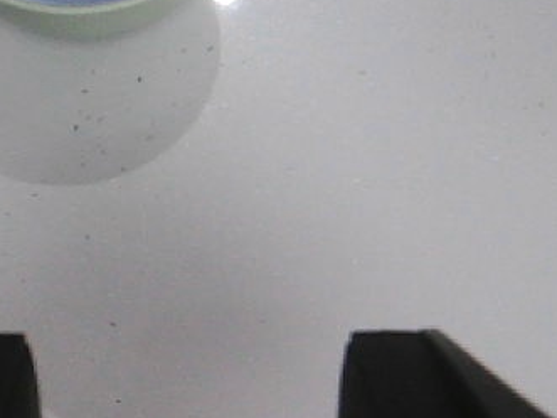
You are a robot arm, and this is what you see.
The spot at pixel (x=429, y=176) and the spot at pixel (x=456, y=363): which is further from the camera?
spot at pixel (x=429, y=176)
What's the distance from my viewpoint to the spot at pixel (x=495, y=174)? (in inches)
14.4
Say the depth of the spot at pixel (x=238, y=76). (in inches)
14.2
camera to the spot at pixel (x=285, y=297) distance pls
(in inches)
13.1
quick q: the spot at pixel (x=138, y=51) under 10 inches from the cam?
no
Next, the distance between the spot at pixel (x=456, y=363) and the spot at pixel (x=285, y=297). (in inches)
9.2
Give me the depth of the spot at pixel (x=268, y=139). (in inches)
13.9
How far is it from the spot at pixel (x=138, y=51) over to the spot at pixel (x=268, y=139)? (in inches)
2.7
